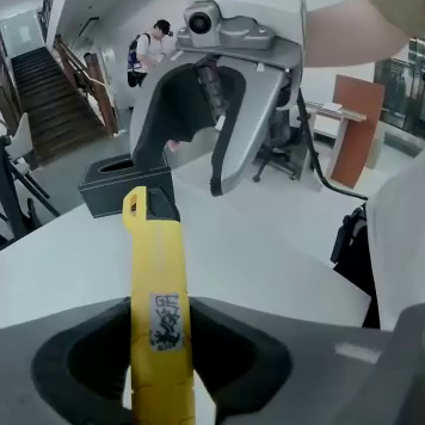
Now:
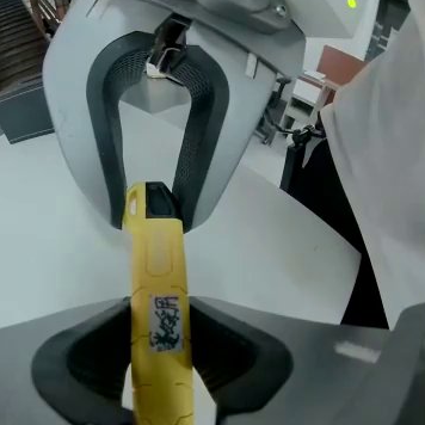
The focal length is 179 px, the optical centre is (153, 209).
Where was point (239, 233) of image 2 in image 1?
[285, 294]
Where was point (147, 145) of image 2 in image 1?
[212, 226]
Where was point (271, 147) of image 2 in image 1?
[300, 182]
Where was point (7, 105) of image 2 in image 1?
[93, 190]
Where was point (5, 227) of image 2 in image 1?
[116, 296]
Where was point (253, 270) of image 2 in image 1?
[295, 318]
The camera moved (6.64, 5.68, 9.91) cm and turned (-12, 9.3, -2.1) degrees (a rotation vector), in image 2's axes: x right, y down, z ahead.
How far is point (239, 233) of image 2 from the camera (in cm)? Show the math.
Same point in image 1: (285, 294)
Lens distortion: too large to triangulate
Estimated depth ≈ 15.8 cm
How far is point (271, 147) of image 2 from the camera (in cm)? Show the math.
Same point in image 1: (300, 182)
Lens distortion: too large to triangulate
Estimated depth ≈ 154.8 cm
